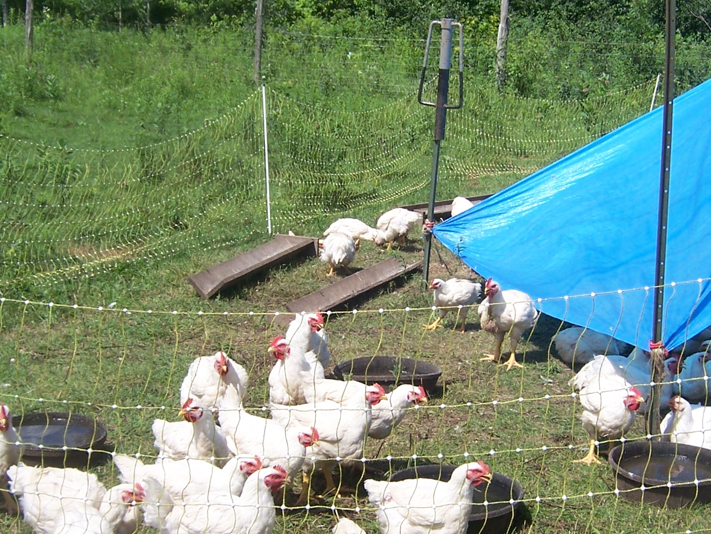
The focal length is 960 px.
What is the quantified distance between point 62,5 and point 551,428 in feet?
59.5

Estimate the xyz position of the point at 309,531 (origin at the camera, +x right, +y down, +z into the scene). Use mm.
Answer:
(-219, 1269, 4586)

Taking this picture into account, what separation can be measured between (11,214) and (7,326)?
1803 millimetres

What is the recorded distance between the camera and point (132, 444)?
5.27 meters

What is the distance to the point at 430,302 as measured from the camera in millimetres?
7596

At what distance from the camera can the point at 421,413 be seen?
5.83 metres

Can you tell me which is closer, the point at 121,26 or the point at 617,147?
the point at 617,147

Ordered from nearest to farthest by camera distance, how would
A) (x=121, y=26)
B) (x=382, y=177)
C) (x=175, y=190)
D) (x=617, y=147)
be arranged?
1. (x=617, y=147)
2. (x=175, y=190)
3. (x=382, y=177)
4. (x=121, y=26)

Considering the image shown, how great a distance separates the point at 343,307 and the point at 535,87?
858 centimetres

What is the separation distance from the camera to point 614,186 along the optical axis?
7218 millimetres

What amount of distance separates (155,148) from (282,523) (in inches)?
245

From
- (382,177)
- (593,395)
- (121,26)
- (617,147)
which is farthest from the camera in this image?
(121,26)

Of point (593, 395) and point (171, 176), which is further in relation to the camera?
point (171, 176)

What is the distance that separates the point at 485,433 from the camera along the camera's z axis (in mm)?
5528

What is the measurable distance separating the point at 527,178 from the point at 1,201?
176 inches

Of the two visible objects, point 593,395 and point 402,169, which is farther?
point 402,169

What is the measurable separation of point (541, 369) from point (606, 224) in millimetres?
1186

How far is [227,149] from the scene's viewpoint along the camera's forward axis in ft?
33.1

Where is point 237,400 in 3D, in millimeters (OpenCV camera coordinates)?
(-612, 694, 4993)

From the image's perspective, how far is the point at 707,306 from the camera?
5387mm

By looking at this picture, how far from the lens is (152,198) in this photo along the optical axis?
923 centimetres

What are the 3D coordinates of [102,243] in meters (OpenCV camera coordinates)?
(-2.16, -0.20, 8.32)

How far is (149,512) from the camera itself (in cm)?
412
